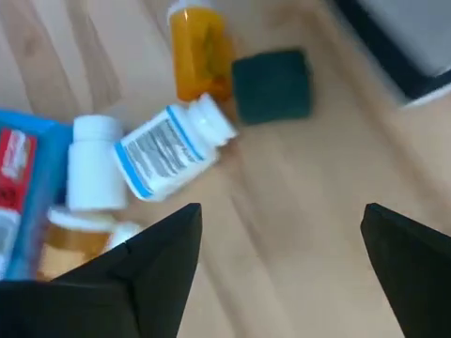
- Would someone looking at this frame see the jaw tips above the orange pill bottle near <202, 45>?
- No.
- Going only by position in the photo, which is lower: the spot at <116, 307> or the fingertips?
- The spot at <116, 307> is lower in the photo.
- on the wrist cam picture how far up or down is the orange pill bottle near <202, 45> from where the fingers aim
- In the end effector's frame, the orange pill bottle near <202, 45>'s up/down displacement from the approach line is 62 mm up.
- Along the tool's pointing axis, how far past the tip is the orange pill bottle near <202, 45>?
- The forward offset of the orange pill bottle near <202, 45> from the gripper's fingertips along the gripper's pointing direction is 153 mm.
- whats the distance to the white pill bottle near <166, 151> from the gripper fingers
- Distance from the fingertips to the white pill bottle near <166, 151>: 134 mm.
